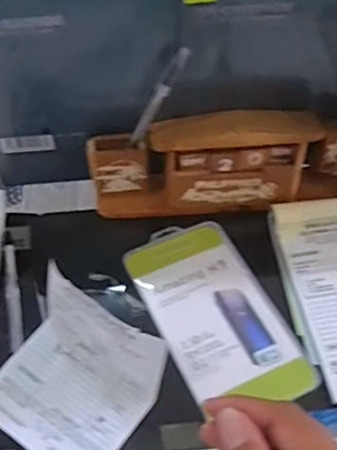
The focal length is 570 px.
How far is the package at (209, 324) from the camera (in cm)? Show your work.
Endpoints: (182, 229), (273, 400)
Real span ~ 15.4 cm
Span in the image = sqrt((273 - 182)**2 + (400 - 229)**2) = 194 px
Distance from the camera = focal length * real span / span in the image = 570 * 15.4 / 194 = 45.2 cm
